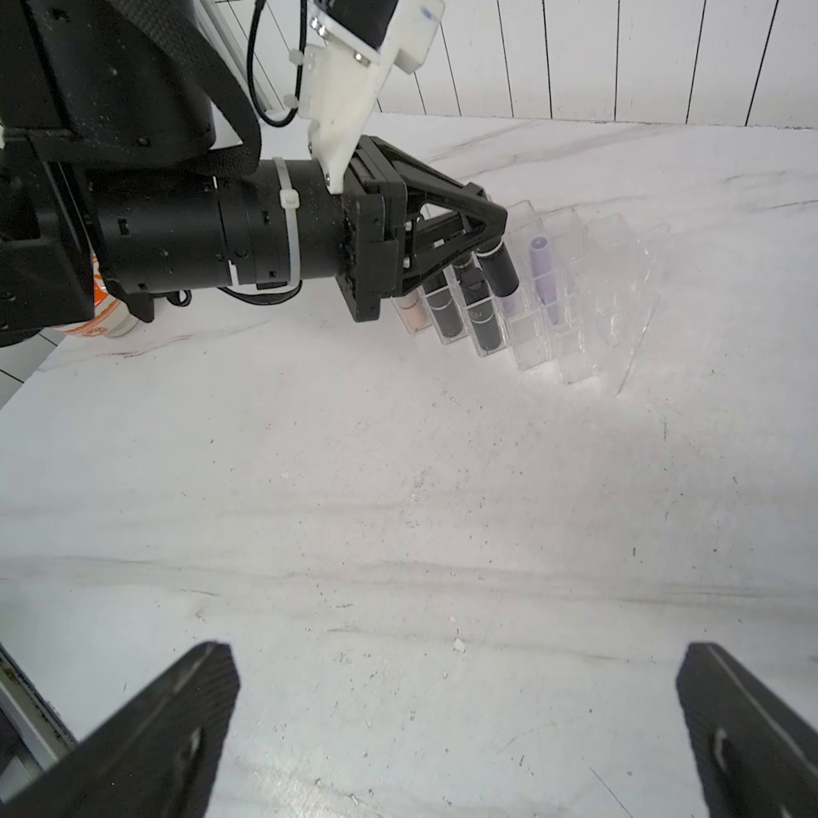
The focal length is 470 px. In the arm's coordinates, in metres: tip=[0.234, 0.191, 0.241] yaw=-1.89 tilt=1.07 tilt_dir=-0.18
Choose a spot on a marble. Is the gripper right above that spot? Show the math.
Marble: pixel (305, 486)
Going straight down, the gripper lands at: (552, 712)
Gap right in the picture ~ -0.192 m
Gap up in the picture ~ 0.154 m
Picture right, in the arm's axes = (cos(yaw), sin(yaw)) = (cos(-1.89), sin(-1.89)) = (-0.314, -0.949)
Picture up, in the arm's axes = (-sin(yaw), cos(yaw)) = (0.949, -0.314)
Move = gap right * picture right + gap up * picture up = -0.192 * (-0.314, -0.949) + 0.154 * (0.949, -0.314) = (0.206, 0.134) m
Target = tip + move = (0.234, 0.191) + (0.206, 0.134) = (0.440, 0.325) m
Length of the move = sqrt(0.206**2 + 0.134**2) = 0.246 m
Lined up (within 0.02 m)? 0.246 >= 0.02, so no
